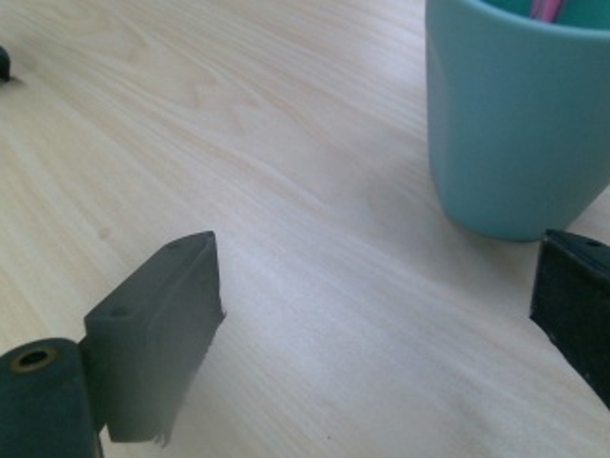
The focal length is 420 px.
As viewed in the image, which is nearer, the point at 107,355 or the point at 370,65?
the point at 107,355

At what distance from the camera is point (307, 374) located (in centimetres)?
15.8

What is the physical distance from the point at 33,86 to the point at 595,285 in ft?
1.138

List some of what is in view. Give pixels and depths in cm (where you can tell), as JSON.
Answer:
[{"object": "mug", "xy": [555, 115], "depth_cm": 10.6}, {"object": "pink handle", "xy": [546, 8]}]

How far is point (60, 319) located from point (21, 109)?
0.560 feet

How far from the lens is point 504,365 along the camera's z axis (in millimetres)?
147

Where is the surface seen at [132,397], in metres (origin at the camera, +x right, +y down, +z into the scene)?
(-0.028, 0.027, 0.069)

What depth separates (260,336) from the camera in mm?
170

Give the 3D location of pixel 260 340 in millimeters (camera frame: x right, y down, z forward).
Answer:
(-18, 45, 169)

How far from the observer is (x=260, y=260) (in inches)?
7.45

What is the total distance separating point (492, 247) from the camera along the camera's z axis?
0.173 m

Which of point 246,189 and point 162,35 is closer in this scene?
point 246,189

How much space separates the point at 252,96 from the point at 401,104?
0.090 metres

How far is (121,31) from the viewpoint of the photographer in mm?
321

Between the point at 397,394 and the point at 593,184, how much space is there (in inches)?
3.98

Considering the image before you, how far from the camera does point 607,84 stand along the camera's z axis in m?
0.094

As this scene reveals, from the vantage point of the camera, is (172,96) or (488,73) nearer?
(488,73)

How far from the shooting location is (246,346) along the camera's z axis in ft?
0.554
